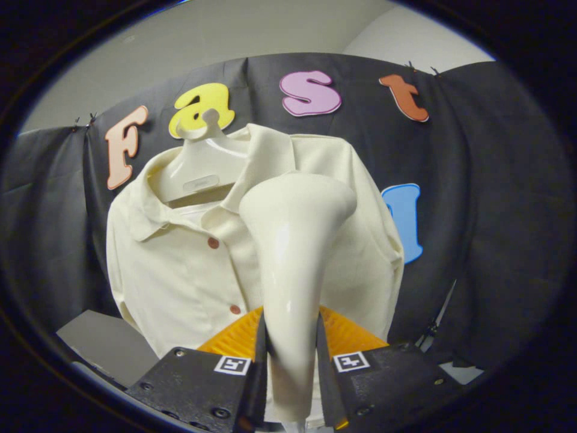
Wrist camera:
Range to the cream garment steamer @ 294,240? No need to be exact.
12 cm.
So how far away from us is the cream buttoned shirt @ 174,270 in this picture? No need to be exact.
20 cm.
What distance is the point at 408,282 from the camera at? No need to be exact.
54 cm.
